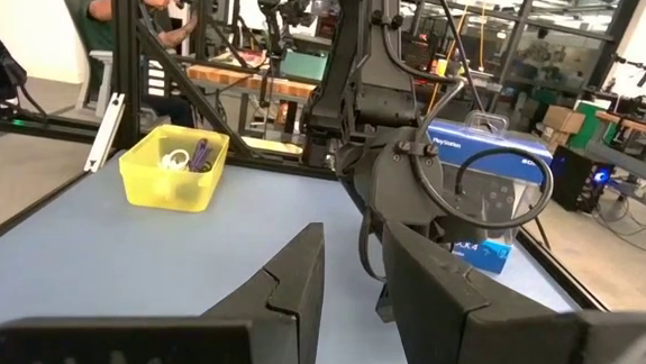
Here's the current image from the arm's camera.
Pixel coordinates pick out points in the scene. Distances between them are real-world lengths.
<question>Between the spot at (x=61, y=178) and the spot at (x=507, y=25), what's the distance?</question>
<answer>5.013m</answer>
<question>What is the depth value of the spot at (x=383, y=72)?</question>
<answer>0.355m</answer>
<question>Let me know the depth of the spot at (x=229, y=316).</question>
<answer>0.057m</answer>
<question>Determine whether the spot at (x=594, y=23) is positioned farther from the camera than the spot at (x=108, y=127). Return a boolean.</question>
<answer>True</answer>
<question>which one closer to camera, the spot at (x=507, y=25) or the spot at (x=61, y=178)?</question>
<answer>The spot at (x=61, y=178)</answer>
<question>The spot at (x=392, y=337) is less than 0.6m from camera, true? Return a boolean.</question>
<answer>True</answer>
<question>How far apart, point to point, are the spot at (x=392, y=337) and the spot at (x=108, y=127)?</question>
<answer>0.567m</answer>
